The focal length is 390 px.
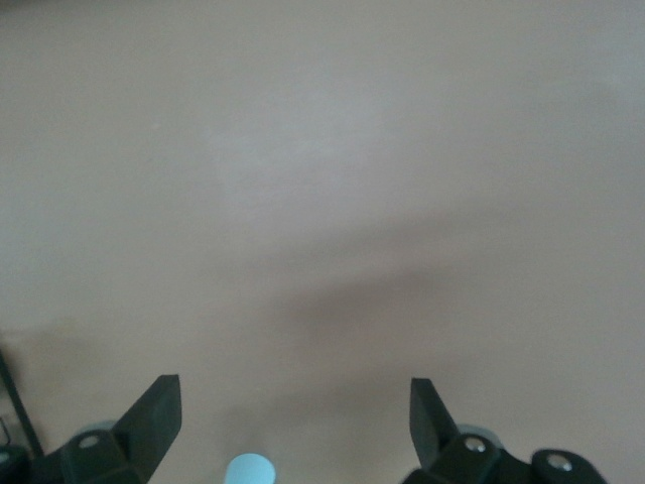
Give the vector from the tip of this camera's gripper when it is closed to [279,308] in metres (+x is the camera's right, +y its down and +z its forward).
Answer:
(-0.055, 0.034, 0.405)

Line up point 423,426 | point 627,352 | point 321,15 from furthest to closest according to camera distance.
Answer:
point 627,352 → point 321,15 → point 423,426

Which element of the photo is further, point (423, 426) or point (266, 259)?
point (266, 259)

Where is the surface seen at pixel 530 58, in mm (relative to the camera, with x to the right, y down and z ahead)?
(274, -246, 515)

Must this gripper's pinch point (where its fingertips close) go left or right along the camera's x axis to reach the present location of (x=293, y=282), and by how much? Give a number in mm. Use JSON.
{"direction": "left", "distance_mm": 34}

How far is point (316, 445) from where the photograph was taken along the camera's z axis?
0.603 m

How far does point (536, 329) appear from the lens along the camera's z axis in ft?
1.878

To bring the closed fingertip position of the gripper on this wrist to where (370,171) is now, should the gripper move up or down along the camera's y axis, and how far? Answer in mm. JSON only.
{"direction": "up", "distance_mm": 159}

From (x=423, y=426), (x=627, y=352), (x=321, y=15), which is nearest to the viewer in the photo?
(x=423, y=426)

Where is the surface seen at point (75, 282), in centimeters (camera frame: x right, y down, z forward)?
(-36.5, 5.7, 56.5)

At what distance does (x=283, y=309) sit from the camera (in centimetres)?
56.9

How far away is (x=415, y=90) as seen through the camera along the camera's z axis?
0.522 m

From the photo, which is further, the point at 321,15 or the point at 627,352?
the point at 627,352

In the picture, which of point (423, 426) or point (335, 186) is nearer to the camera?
point (423, 426)

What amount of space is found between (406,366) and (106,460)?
20.91 inches

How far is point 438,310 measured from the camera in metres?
0.569

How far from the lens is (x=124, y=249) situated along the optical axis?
1.827 feet

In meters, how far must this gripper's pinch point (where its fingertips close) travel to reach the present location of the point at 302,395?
0.460

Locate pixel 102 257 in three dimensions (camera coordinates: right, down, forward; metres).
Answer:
(-0.321, 0.020, 0.559)

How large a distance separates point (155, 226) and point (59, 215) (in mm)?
138

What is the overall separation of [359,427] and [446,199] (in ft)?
1.207

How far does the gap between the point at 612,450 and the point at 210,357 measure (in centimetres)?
63.6

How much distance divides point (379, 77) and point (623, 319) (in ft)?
1.637

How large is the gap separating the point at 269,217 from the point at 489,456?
47.4 centimetres

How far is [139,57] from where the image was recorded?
51.8cm

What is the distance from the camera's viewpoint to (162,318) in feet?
1.878

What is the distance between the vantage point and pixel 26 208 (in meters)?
0.548
